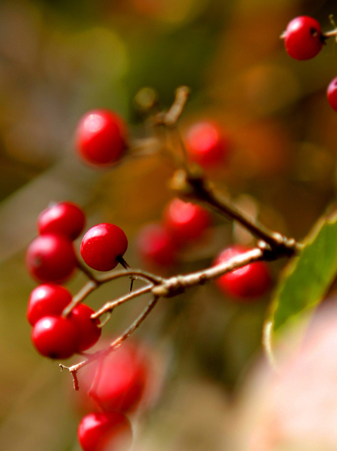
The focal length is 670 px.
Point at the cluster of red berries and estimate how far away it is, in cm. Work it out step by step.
Pixel: (52, 294)
Edges: (54, 203), (61, 357)
Apparent span = sqrt((61 - 54)**2 + (357 - 203)**2) = 154 px
True span ~ 2.3 cm
Depth = focal length * true span / apparent span = 670 * 2.3 / 154 = 10.0 cm
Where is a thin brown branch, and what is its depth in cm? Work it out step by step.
Pixel: (231, 212)
Edges: (174, 175), (295, 251)
Apparent span = sqrt((295 - 174)**2 + (251 - 175)**2) = 143 px
True span ~ 2.1 cm
Depth = focal length * true span / apparent span = 670 * 2.1 / 143 = 9.8 cm
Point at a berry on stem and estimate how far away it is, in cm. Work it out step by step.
Pixel: (101, 137)
Edges: (97, 109), (105, 164)
Apparent span = sqrt((105 - 97)**2 + (164 - 109)**2) = 56 px
True span ~ 1.0 cm
Depth = focal length * true span / apparent span = 670 * 1.0 / 56 = 12.0 cm
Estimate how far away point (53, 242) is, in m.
0.10
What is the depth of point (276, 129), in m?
0.18
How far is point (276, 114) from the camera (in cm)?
18.4
